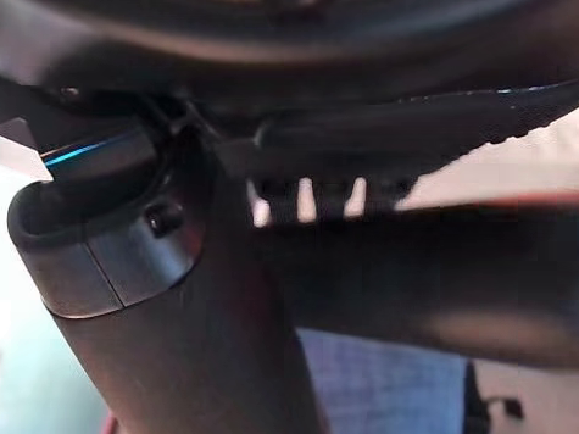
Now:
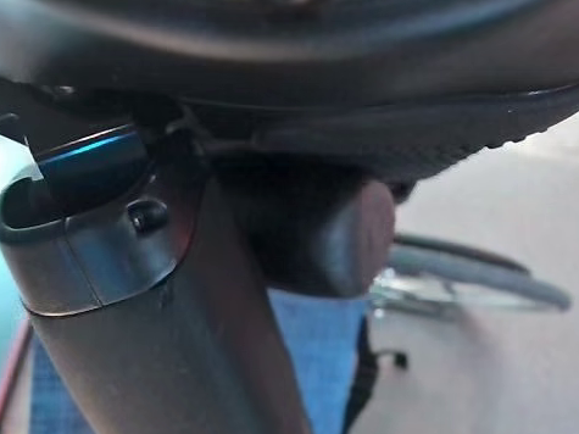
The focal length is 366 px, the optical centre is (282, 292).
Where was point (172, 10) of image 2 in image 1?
on the gripper
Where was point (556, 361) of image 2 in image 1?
out of view
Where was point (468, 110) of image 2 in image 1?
on the gripper
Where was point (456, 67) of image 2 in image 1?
on the gripper
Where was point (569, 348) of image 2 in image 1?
out of view
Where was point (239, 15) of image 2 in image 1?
on the gripper
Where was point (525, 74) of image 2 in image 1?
on the gripper
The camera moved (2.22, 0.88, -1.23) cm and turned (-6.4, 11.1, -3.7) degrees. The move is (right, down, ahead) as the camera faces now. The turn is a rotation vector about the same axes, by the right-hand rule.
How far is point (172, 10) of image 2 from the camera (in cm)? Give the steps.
Match in image 1: it moves with the camera, so can't triangulate
Depth ≈ 4.2 cm
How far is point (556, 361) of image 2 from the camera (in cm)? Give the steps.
Match in image 1: out of view, so can't triangulate
Depth ≈ 61.9 cm
